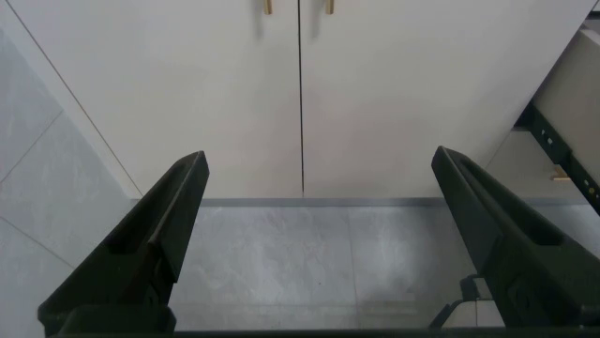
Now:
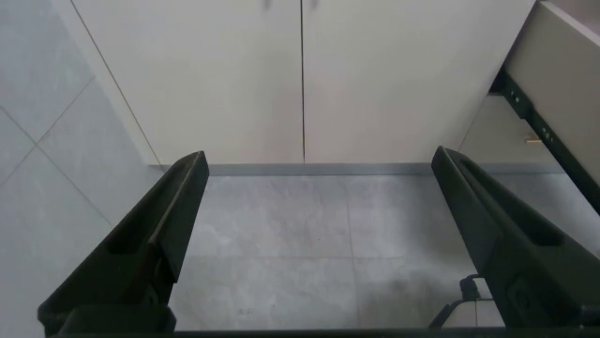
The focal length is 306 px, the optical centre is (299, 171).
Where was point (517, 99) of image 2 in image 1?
[550, 141]
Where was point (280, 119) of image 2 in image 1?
[276, 155]
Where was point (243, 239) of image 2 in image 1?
[236, 283]
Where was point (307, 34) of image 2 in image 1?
[305, 67]
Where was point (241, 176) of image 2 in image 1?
[234, 208]
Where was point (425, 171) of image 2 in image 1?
[435, 203]
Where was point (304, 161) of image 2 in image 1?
[303, 195]
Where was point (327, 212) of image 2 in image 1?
[329, 250]
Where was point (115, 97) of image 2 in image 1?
[88, 133]
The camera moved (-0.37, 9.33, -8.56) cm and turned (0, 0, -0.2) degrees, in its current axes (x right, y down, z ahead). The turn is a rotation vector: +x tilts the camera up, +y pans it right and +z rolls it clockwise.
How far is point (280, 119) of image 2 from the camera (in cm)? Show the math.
In image 1: (276, 155)
Lens distortion: small
Corrected for the turn = (276, 155) rotated by (0, 0, 0.2) degrees = (276, 155)
Disparity in y = 155 - 119 = 36 px
Pixels from centre = 155 - 171 = -16 px
Depth = (focal length × move down - pixels from centre × move ahead) / disparity = (306 × 9.33 - (-16) × (-8.56)) / 36 = (2854.98 - 136.96) / 36 = 2718.02 / 36 = 75.5 cm
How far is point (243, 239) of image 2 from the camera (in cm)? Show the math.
In image 1: (236, 283)
Lens distortion: small
Corrected for the turn = (236, 283) rotated by (0, 0, 0.2) degrees = (236, 283)
Disparity in y = 283 - 239 = 44 px
Pixels from centre = 283 - 171 = 112 px
Depth = (focal length × move down - pixels from centre × move ahead) / disparity = (306 × 9.33 - 112 × (-8.56)) / 44 = (2854.98 - (-958.72)) / 44 = 3813.7 / 44 = 86.7 cm
